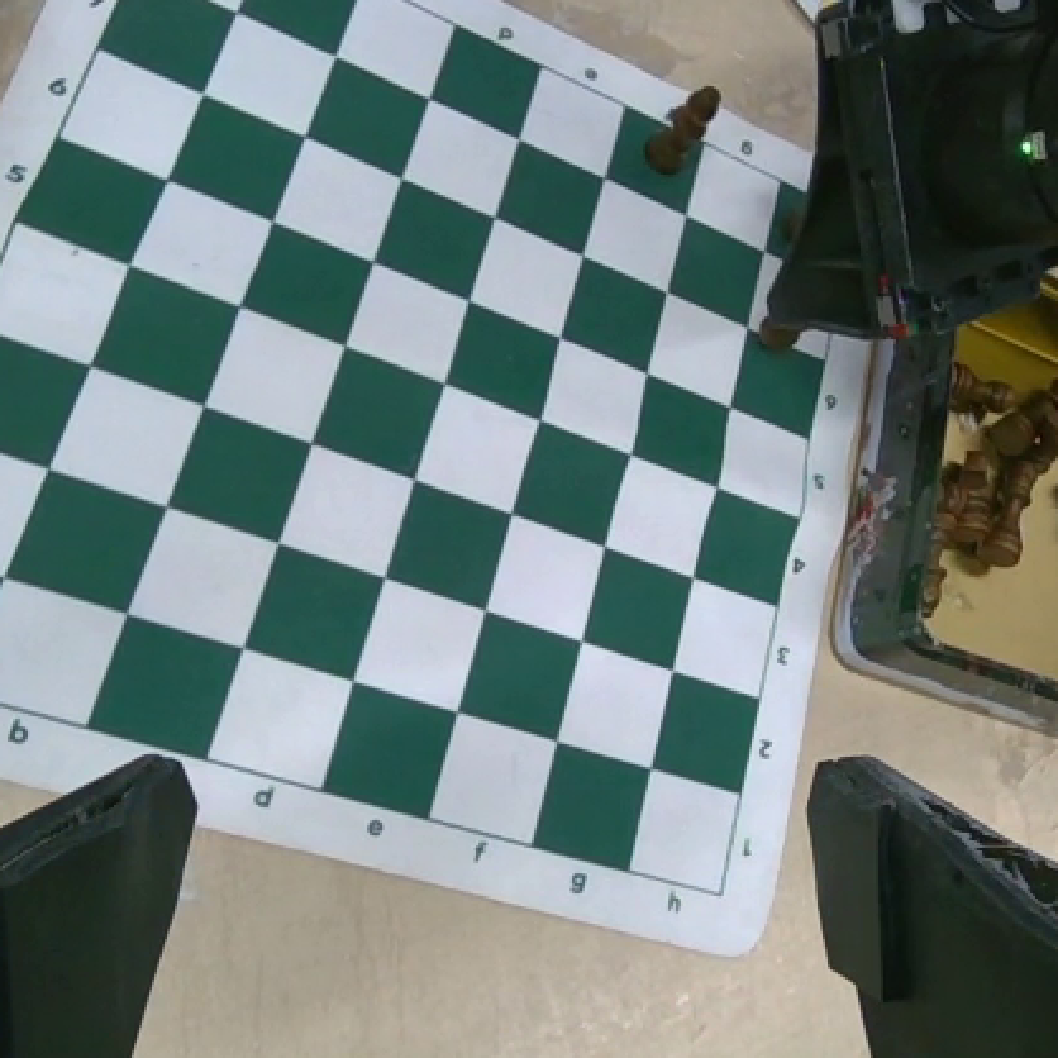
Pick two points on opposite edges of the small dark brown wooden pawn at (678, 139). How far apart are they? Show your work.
Real size ≈ 3.9 cm
Edges: (653, 167), (719, 94)
Size in the image = sqrt((719 - 653)^2 + (167 - 94)^2) = 98 px
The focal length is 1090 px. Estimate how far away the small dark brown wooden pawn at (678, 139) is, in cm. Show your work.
Depth = focal length * real size / size in the image = 1090 * 3.9 / 98 = 43.4 cm
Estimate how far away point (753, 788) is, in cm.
40.5
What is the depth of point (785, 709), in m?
0.42
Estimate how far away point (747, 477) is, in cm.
42.8
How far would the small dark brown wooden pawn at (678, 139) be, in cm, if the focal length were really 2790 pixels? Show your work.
Depth = focal length * real size / size in the image = 2790 * 3.9 / 98 = 111.0 cm
